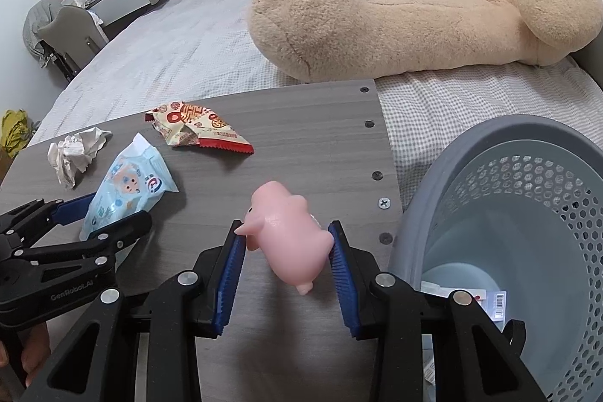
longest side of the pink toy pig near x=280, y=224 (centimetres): 4.2
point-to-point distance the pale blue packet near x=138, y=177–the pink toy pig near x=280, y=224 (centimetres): 12.6
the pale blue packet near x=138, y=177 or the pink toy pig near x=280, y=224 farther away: pale blue packet
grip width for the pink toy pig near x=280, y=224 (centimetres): 2.6
